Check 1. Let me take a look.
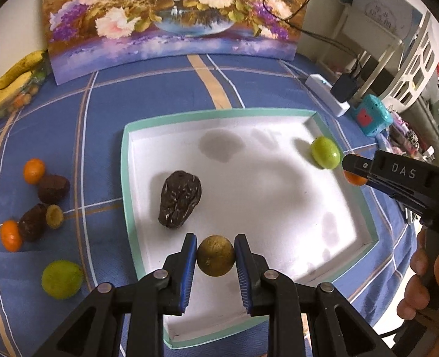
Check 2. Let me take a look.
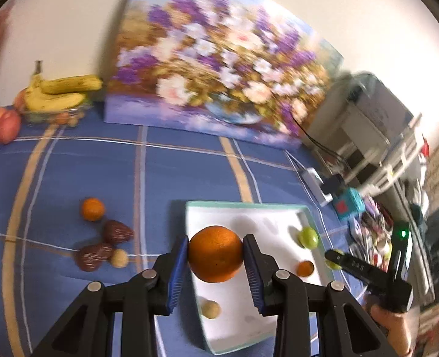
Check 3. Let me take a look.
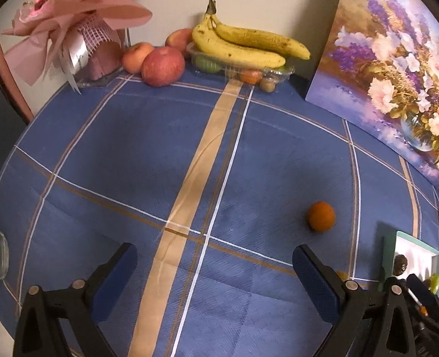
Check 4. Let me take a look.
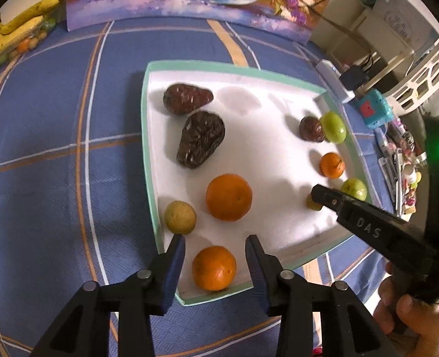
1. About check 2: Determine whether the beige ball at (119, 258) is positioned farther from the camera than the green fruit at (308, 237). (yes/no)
no
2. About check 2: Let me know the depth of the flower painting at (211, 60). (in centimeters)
35.0 cm from the camera.
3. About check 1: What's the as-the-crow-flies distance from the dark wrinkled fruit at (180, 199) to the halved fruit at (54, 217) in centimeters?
It's about 14.3 cm.
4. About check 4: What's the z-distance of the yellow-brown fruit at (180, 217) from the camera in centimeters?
Estimated at 13.2 cm.
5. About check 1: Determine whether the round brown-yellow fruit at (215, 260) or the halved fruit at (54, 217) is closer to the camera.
the round brown-yellow fruit
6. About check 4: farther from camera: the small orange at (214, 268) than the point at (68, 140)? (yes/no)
no
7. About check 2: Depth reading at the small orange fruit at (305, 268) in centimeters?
Its depth is about 29.3 cm.
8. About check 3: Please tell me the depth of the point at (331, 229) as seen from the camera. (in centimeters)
I'd say 19.9 cm.
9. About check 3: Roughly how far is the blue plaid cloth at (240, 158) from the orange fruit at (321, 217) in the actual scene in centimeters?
That's roughly 11.9 cm.
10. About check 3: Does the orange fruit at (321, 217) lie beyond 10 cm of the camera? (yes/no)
yes
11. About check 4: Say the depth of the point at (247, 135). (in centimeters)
20.4 cm or so.
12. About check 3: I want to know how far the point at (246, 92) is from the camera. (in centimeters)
Its depth is about 29.8 cm.
